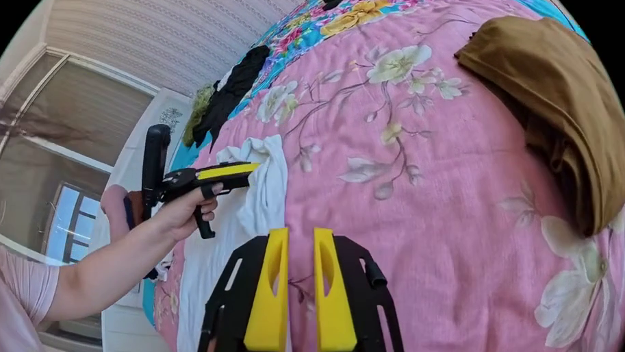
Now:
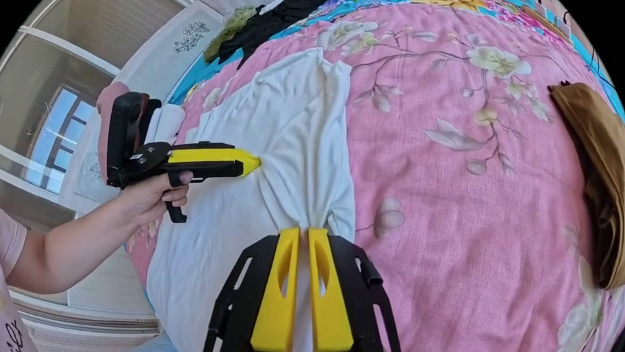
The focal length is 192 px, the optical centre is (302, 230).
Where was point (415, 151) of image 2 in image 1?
[334, 197]
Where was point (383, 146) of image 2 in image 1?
[311, 202]
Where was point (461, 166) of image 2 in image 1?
[370, 196]
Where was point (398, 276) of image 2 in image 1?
hidden
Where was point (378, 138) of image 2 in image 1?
[307, 197]
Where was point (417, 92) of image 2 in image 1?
[330, 141]
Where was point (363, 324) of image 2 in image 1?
on the gripper
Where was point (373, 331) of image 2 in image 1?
on the gripper
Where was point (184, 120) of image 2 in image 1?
hidden
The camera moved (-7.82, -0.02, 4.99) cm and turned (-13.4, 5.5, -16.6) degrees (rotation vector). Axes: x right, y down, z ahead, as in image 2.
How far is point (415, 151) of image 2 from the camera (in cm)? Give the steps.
In image 1: (334, 197)
Lens distortion: too large to triangulate
Depth ≈ 16.0 cm
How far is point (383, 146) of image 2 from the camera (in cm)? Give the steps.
In image 1: (311, 202)
Lens distortion: too large to triangulate
Depth ≈ 17.9 cm
